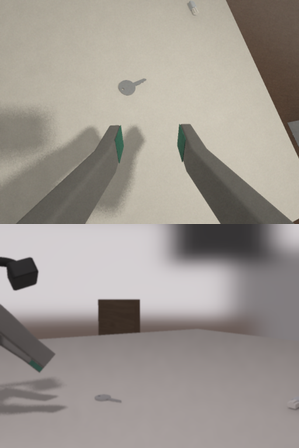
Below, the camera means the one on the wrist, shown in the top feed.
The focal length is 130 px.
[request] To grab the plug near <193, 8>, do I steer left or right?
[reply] Right.
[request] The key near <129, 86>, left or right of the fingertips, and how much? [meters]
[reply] 0.031 meters to the left.
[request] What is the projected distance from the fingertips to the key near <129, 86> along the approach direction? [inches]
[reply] 3.9 inches.
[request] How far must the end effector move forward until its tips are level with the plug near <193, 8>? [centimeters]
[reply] 30.2 centimeters.
